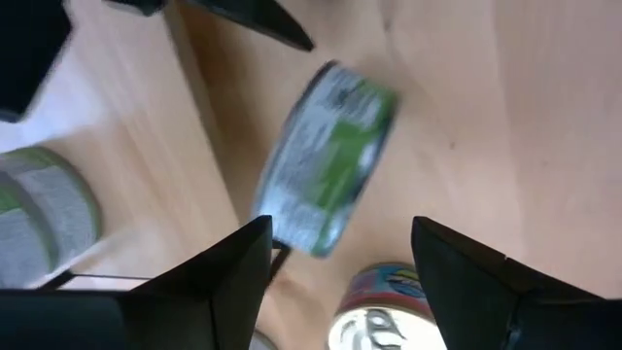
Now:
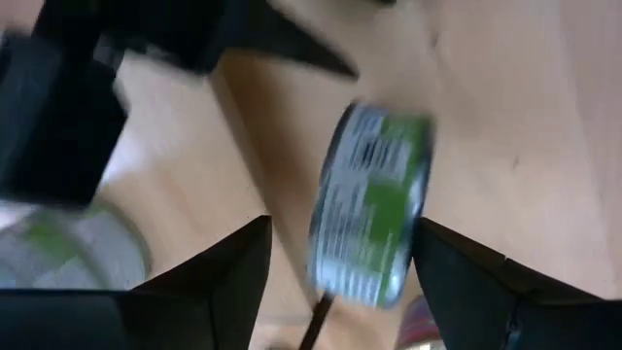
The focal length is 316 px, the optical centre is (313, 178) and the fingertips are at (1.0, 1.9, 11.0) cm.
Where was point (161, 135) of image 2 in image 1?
[121, 88]
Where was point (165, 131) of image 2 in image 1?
[125, 84]
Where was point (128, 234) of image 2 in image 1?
[79, 190]
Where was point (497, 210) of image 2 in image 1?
[435, 186]
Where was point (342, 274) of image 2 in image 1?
[288, 208]
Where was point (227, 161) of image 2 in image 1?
[185, 118]
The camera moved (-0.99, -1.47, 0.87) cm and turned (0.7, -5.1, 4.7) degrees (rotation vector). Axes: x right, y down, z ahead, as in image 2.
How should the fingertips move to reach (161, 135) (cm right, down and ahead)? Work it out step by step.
In image 1: (121, 88)
Lens distortion: small
Without the rotation = (121, 88) rotated by (-0.7, 5.1, -4.7) degrees = (152, 110)
Parallax in y = 110 − 135 = -25 px
Pixels from centre = 110 − 178 = -68 px
Depth = (focal length × move down − pixels from centre × move ahead) / parallax = (316 × (-1.47) − (-68) × 0.87) / (-25) = (-464.52 − (-59.16)) / (-25) = -405.36 / (-25) = 16.2 cm
Right of the camera = (x − centre x) × depth / focal length = (161 − 313) × 16.2 / 316 = -7.8 cm
Down from the camera = (y − centre y) × depth / focal length = (135 − 178) × 16.2 / 316 = -2.2 cm
Offset = (right, down, depth) − fingertips = (-7.8, -2.2, 16.2) − (1.0, 1.9, 11.0) = (-8.8, -4.1, 5.2) cm
Is that point where the fingertips would close? no
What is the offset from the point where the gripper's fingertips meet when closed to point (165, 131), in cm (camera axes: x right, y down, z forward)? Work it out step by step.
In image 1: (125, 84)
Lens distortion: small
Without the rotation = (125, 84) rotated by (-0.7, 5.1, -4.7) degrees = (155, 106)
Parallax in y = 106 − 131 = -25 px
Pixels from centre = 106 − 178 = -72 px
Depth = (focal length × move down − pixels from centre × move ahead) / parallax = (316 × (-1.47) − (-72) × 0.87) / (-25) = (-464.52 − (-62.64)) / (-25) = -401.88 / (-25) = 16.1 cm
Right of the camera = (x − centre x) × depth / focal length = (165 − 313) × 16.1 / 316 = -7.5 cm
Down from the camera = (y − centre y) × depth / focal length = (131 − 178) × 16.1 / 316 = -2.4 cm
Offset = (right, down, depth) − fingertips = (-7.5, -2.4, 16.1) − (1.0, 1.9, 11.0) = (-8.5, -4.3, 5.1) cm
Is that point where the fingertips would close? no
